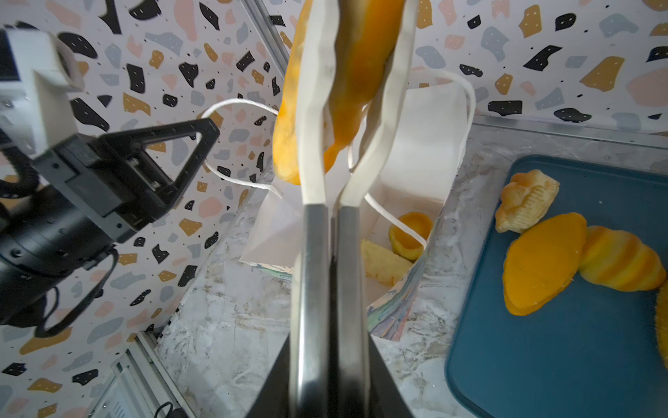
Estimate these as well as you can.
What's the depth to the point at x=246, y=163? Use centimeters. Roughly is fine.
67 centimeters
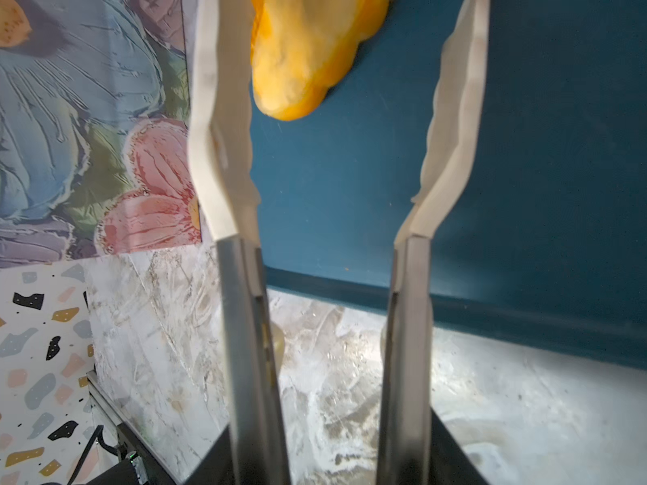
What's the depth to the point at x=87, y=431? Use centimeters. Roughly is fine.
63 centimeters
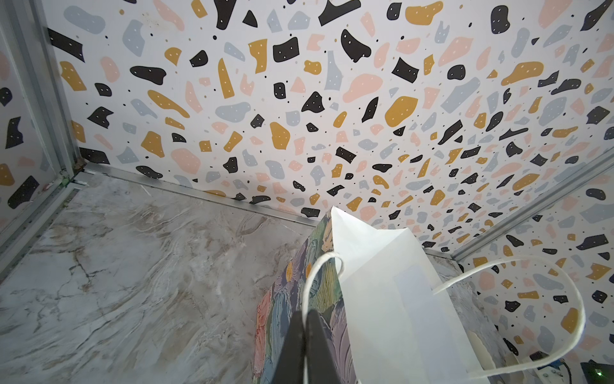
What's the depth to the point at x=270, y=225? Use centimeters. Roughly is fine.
53 centimeters
